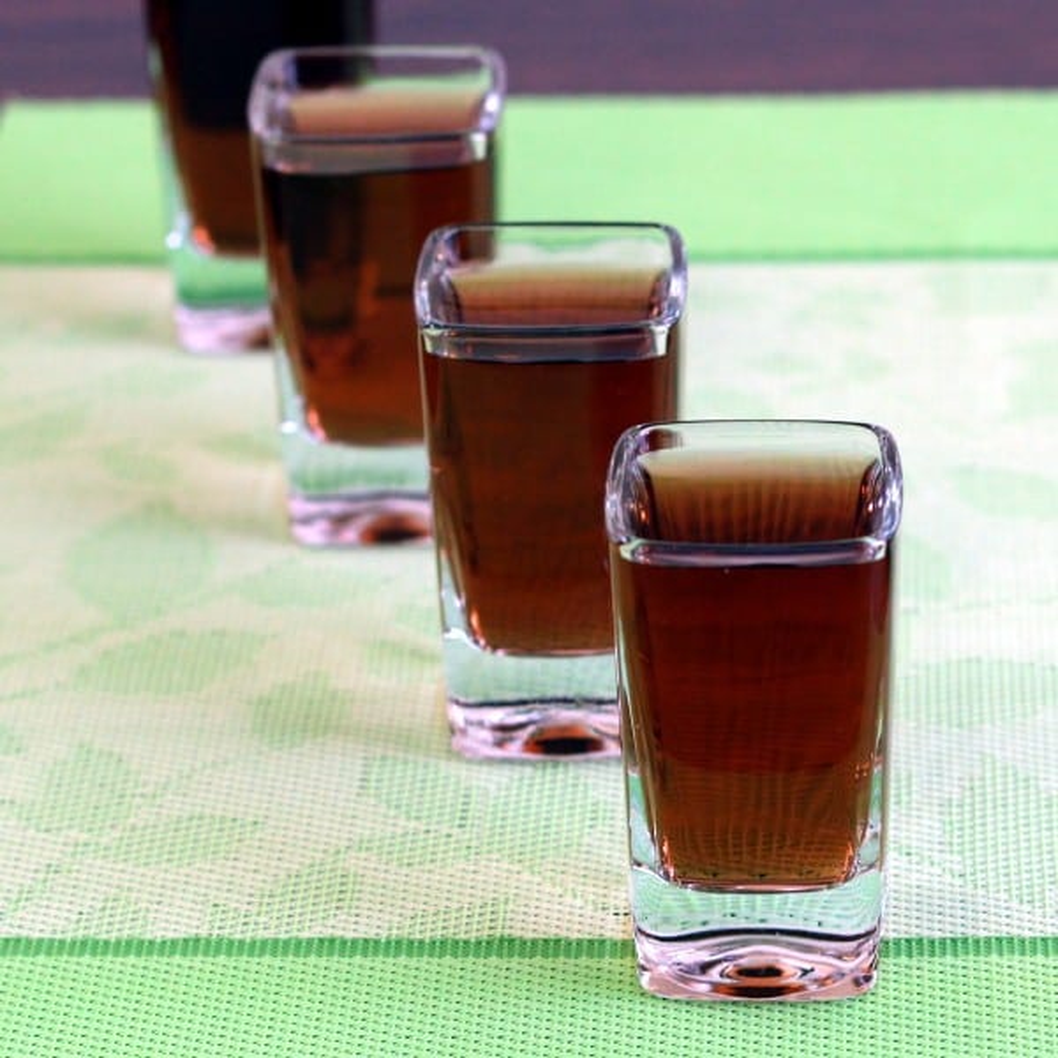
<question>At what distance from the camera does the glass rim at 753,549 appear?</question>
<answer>The distance from the camera to the glass rim at 753,549 is 47.8 cm.</answer>
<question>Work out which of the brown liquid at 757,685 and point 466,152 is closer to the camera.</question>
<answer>Of the two, the brown liquid at 757,685 and point 466,152, the one nearest the camera is the brown liquid at 757,685.</answer>
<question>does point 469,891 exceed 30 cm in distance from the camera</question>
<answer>Yes.</answer>
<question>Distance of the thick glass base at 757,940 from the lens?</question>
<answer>The distance between the lens and the thick glass base at 757,940 is 50.7 cm.</answer>
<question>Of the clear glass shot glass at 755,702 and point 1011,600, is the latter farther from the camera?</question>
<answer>Yes.</answer>
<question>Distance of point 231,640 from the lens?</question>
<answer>The estimated depth of point 231,640 from the camera is 61.0 cm.</answer>
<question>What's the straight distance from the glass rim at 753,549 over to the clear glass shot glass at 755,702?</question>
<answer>The real-world distance between the glass rim at 753,549 and the clear glass shot glass at 755,702 is approximately 2.4 cm.</answer>
